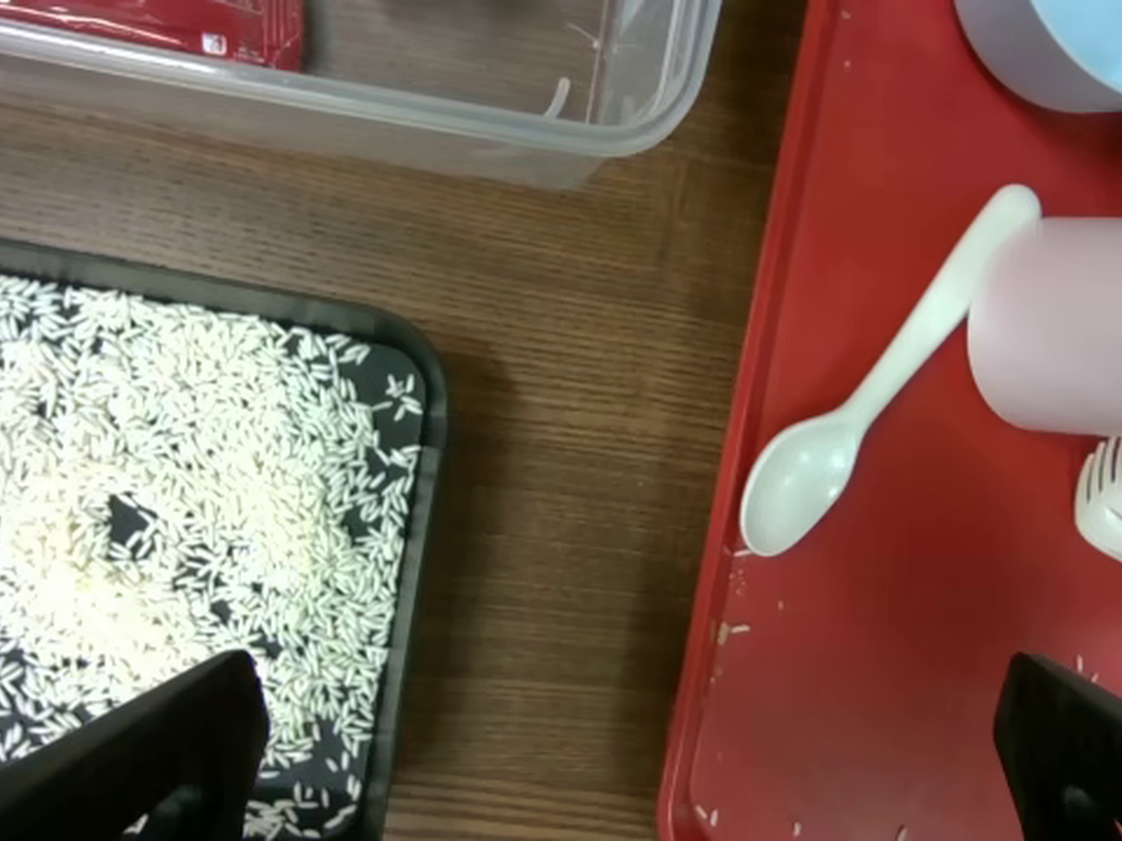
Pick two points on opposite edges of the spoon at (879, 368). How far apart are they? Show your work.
True size ~ 15.7 cm
Endpoints: (748, 544), (1017, 185)
Size in the image = sqrt((1017 - 748)**2 + (544 - 185)**2) = 449 px
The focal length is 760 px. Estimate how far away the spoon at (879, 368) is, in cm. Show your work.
Depth = focal length * true size / size in the image = 760 * 15.7 / 449 = 26.6 cm
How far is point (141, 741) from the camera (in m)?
0.07
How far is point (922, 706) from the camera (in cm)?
28.6
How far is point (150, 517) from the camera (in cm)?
23.1
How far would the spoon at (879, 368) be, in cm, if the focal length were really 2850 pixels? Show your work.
Depth = focal length * true size / size in the image = 2850 * 15.7 / 449 = 99.7 cm
